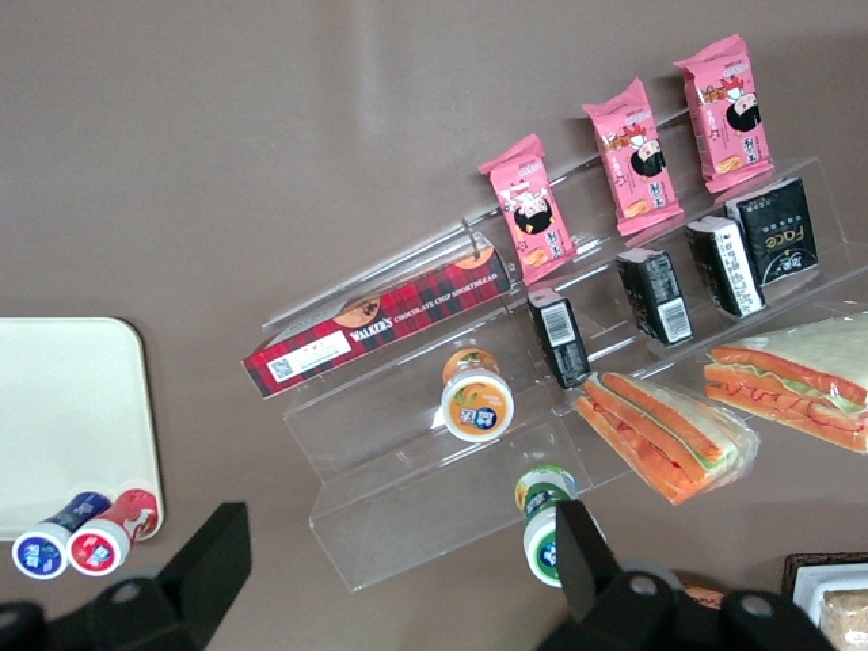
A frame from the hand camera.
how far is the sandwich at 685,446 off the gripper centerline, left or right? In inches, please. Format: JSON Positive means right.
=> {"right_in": 6.4}
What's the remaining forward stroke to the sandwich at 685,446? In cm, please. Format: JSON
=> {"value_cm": 16.5}
